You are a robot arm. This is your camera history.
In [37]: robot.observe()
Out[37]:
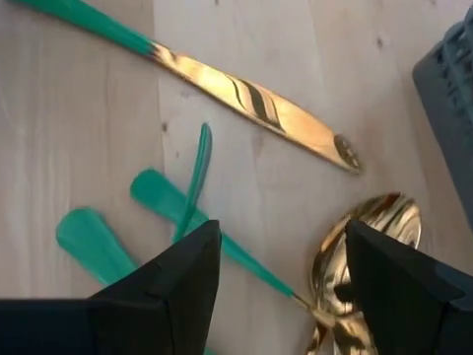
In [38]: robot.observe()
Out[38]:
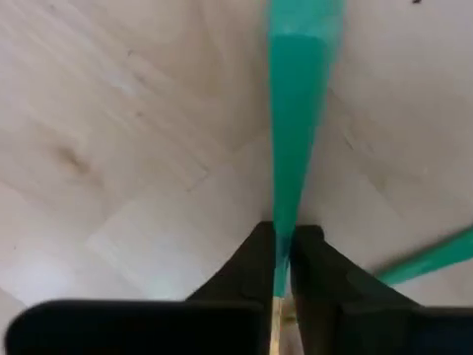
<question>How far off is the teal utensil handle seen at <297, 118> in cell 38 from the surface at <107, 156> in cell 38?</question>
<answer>Roughly 5.4 centimetres in a straight line.</answer>
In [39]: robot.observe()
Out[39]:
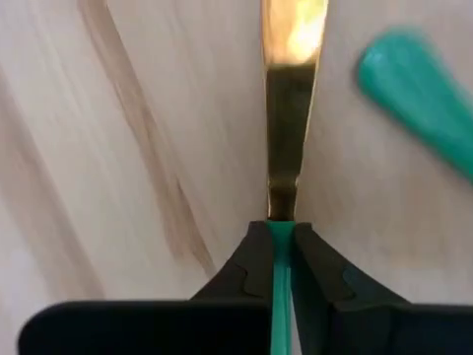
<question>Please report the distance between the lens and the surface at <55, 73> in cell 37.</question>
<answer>About 17.8 centimetres from the camera.</answer>
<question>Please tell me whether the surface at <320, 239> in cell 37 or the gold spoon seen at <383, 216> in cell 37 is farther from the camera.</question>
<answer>It's the surface at <320, 239> in cell 37.</answer>
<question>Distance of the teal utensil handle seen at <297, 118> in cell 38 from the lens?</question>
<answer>It's roughly 8.0 centimetres from the lens.</answer>
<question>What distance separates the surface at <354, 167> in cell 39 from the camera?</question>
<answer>Somewhere near 11.2 centimetres.</answer>
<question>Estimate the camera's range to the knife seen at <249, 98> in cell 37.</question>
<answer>That's 17.6 centimetres.</answer>
